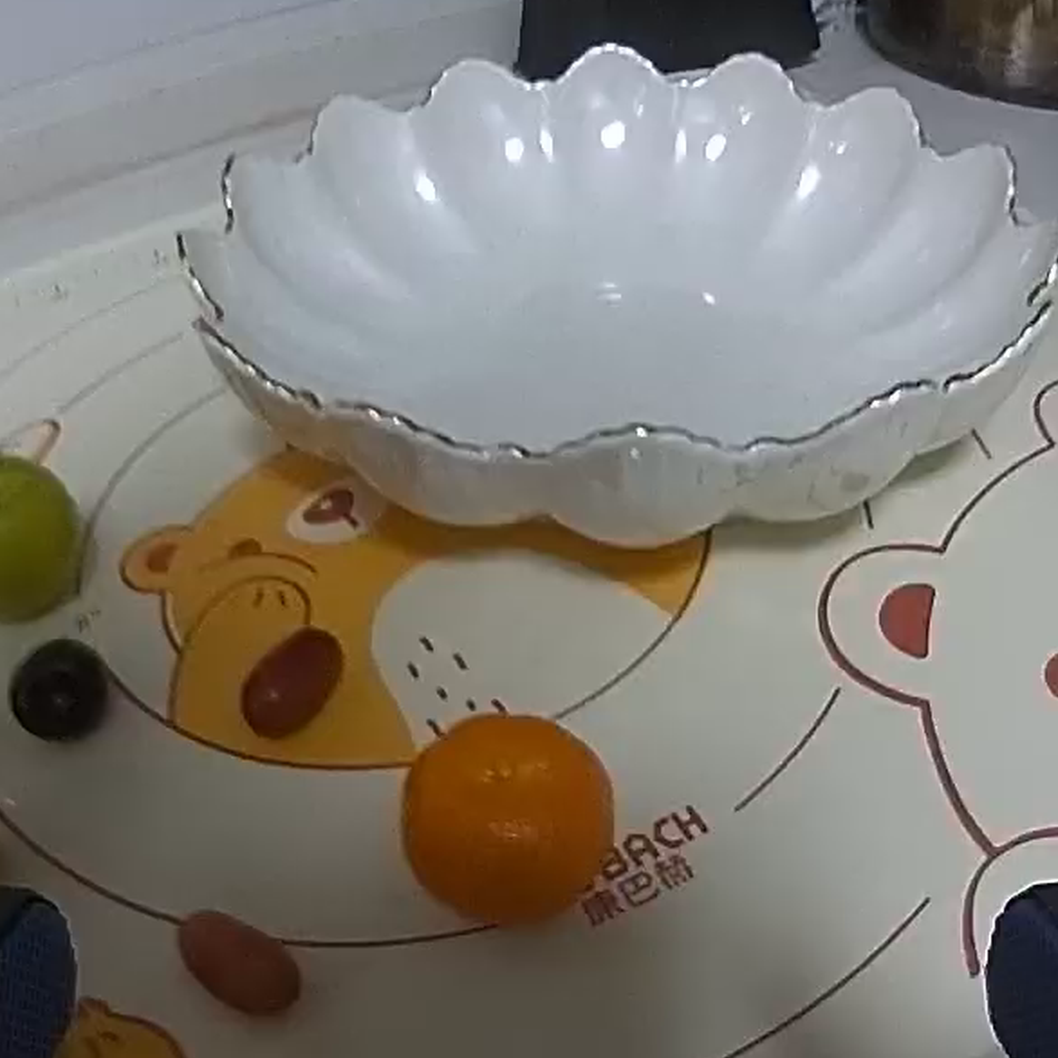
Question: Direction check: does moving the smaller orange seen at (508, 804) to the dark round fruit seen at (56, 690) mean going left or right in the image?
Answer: left

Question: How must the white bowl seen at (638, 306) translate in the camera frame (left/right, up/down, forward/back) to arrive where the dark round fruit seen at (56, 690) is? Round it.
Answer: 6 inches left / 5 inches down / 6 inches back

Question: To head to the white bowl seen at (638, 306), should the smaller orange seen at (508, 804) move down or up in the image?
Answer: up

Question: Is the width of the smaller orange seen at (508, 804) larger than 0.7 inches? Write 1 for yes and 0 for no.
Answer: 1

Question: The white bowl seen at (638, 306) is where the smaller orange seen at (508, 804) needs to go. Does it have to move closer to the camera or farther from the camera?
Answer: farther

